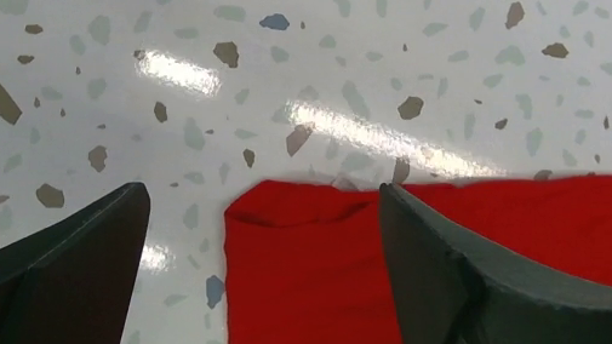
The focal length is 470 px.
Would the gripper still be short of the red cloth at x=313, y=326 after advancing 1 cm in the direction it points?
yes
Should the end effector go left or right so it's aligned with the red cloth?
right
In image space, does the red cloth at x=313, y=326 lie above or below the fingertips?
below
